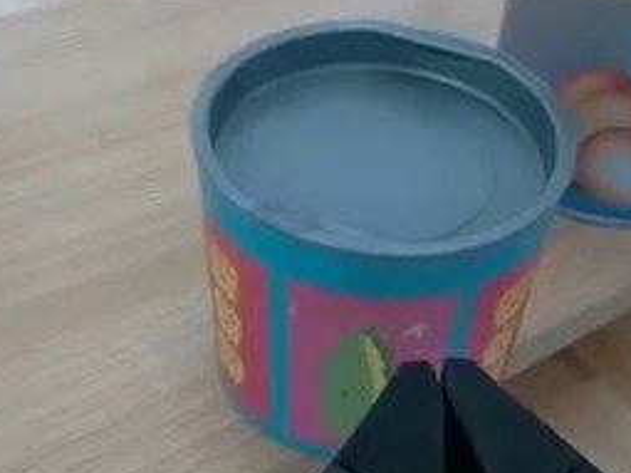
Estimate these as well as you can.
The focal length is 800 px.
Question: how far is the spot at (600, 182) from the spot at (612, 466) in real life
In inches, please. Roughly is fine. Spell it out.
Answer: Three inches

Question: camera to the spot at (305, 186) distance pls
In inches, please. Roughly is fine. Spell it out.
Answer: Six inches

Question: Tell me the distance from the camera to the spot at (35, 209). In inches, please. Roughly is fine. Spell it out.
Answer: Eight inches

Question: I want the one farther from the camera, the spot at (48, 444) or the spot at (600, 182).
Answer: The spot at (600, 182)

Question: What distance is the spot at (407, 263) from the camera at (inches)? Roughly is fine. Spell it out.
Answer: Five inches

